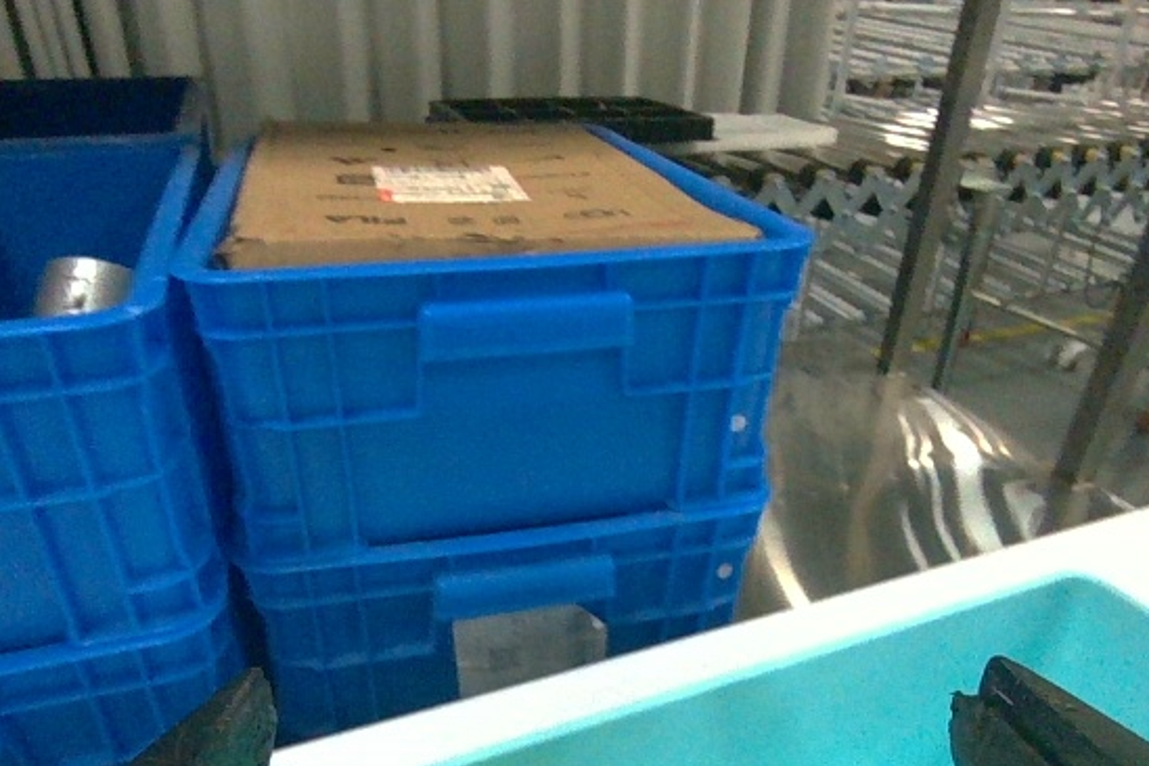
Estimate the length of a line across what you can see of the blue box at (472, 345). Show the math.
Physical span ≈ 29.6 cm
Endpoints: (213, 361), (779, 328)
Span in the image = √((779 - 213)² + (361 - 328)²) = 567 px
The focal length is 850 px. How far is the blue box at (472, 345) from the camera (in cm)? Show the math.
Distance from the camera = focal length · physical span / span in the image = 850 · 29.6 / 567 = 44.4 cm
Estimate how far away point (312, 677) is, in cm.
50.1
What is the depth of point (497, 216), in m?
0.520
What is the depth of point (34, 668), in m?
0.388
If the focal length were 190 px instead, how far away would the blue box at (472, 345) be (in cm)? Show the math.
Distance from the camera = focal length · physical span / span in the image = 190 · 29.6 / 567 = 9.9 cm
